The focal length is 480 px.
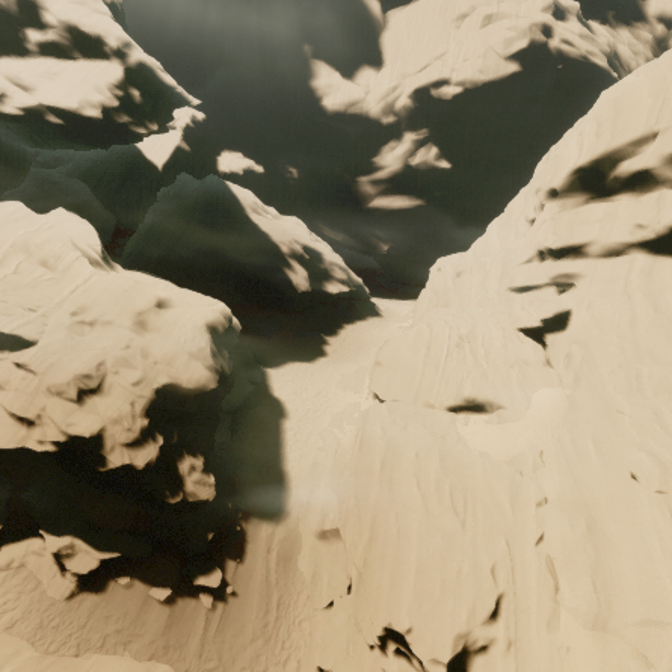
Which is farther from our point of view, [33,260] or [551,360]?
[551,360]

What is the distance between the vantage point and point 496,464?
65.7 ft

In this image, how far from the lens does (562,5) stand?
225 ft

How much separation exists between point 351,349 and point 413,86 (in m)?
45.5

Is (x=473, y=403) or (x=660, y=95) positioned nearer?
(x=473, y=403)

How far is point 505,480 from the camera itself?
62.6ft

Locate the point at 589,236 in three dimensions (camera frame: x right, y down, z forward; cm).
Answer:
(1552, -606, 3049)

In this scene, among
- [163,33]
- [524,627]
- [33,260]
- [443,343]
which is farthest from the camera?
[163,33]

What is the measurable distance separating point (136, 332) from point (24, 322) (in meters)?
4.29

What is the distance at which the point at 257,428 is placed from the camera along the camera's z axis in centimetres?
2643

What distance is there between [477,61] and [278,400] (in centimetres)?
5715

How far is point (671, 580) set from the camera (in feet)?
48.5

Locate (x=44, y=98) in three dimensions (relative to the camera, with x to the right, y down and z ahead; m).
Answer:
(-18.08, -14.60, 29.79)

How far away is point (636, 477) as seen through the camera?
18.2 metres

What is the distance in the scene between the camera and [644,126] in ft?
91.1

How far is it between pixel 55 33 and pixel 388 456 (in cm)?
3585

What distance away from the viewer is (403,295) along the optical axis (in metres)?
72.3

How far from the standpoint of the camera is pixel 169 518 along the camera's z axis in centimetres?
1819

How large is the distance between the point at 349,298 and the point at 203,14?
5545 centimetres

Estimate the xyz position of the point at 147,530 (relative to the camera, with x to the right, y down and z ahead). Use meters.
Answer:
(-7.15, 7.37, 17.73)

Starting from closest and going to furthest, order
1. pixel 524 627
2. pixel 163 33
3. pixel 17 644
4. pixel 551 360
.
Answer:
pixel 17 644 → pixel 524 627 → pixel 551 360 → pixel 163 33

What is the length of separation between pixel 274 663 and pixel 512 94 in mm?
70588

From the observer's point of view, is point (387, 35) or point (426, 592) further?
point (387, 35)
